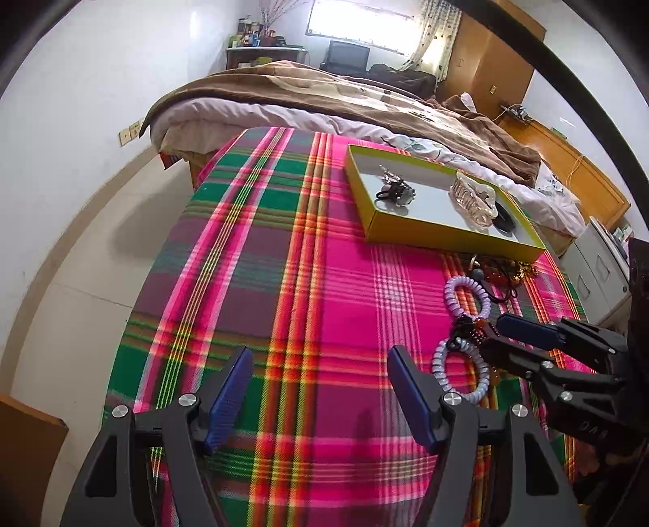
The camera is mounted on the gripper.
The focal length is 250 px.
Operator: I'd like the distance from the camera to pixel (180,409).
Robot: That's 6.6 cm.
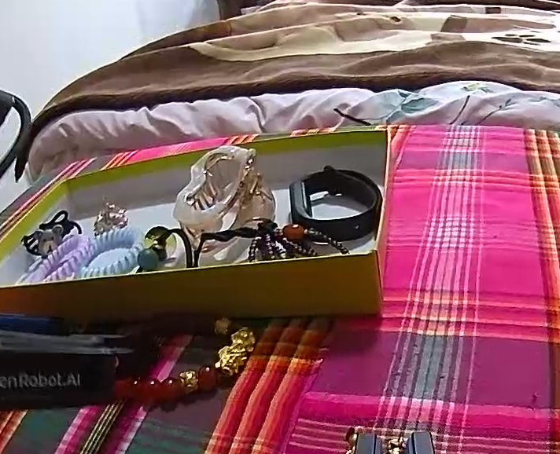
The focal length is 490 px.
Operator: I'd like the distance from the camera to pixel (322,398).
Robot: That's 18.1 cm.
